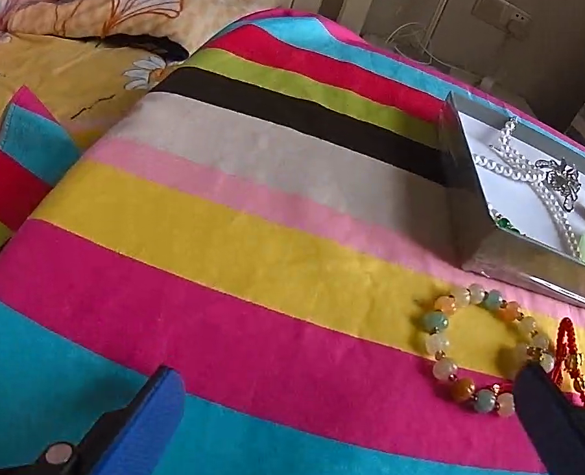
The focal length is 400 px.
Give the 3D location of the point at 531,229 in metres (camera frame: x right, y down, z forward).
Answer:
(0.153, -0.007, 0.225)

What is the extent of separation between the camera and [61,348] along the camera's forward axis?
0.12 meters

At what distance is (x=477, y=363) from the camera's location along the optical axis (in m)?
0.15

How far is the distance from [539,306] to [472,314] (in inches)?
1.97

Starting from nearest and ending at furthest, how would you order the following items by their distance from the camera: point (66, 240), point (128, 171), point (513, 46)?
point (66, 240) → point (128, 171) → point (513, 46)

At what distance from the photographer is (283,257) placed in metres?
0.17

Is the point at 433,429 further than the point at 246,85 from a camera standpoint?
No

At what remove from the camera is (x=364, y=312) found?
157mm

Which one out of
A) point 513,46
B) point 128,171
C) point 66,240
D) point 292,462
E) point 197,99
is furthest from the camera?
point 513,46

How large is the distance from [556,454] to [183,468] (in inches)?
4.05

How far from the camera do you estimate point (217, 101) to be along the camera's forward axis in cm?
24.6

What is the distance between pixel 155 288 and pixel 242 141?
0.352 ft

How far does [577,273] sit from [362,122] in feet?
0.56

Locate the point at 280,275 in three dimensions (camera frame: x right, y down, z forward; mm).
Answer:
(-5, 15, 161)

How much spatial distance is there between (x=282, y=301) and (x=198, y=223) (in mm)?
51

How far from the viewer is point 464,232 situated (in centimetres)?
19.1

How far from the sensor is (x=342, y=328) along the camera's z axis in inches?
5.88

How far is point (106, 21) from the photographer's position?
0.64 metres

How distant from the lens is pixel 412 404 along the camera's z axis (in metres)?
0.13

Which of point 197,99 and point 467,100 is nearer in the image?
point 197,99

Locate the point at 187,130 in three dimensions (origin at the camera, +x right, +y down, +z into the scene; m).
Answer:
(-0.061, -0.061, 0.218)

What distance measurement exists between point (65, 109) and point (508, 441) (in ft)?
1.93
